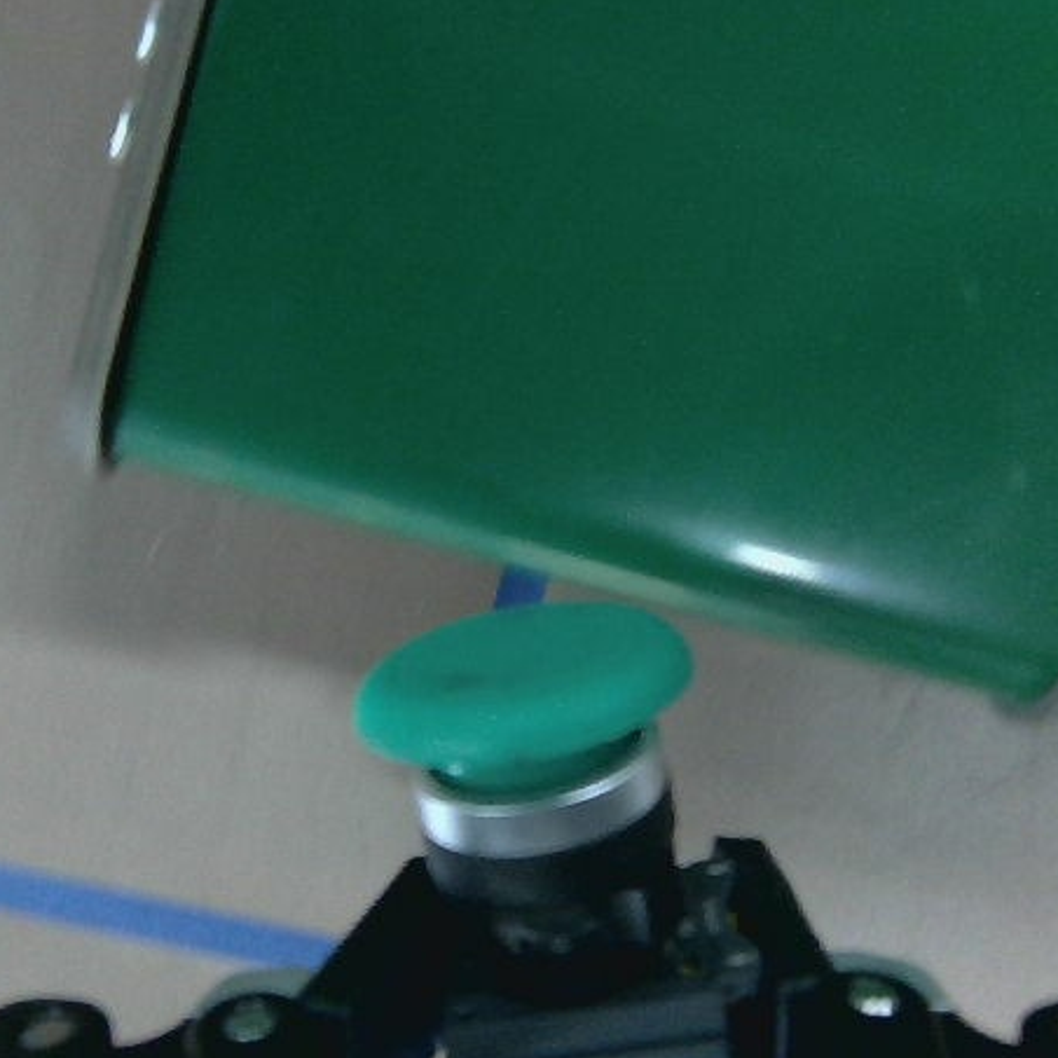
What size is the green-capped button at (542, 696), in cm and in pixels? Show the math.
Actual size ≈ 3.8 cm
Opposite edges: (359, 721), (689, 677)
Size in pixels = √((689 − 359)² + (721 − 677)²) = 333 px
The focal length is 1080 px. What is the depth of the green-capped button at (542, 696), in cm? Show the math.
Depth = focal length × actual size ÷ size in pixels = 1080 × 3.8 ÷ 333 = 12.3 cm
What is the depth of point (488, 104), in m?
0.15
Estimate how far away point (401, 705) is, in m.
0.12
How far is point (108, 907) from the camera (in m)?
0.23
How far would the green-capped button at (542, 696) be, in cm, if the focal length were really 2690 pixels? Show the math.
Depth = focal length × actual size ÷ size in pixels = 2690 × 3.8 ÷ 333 = 30.7 cm
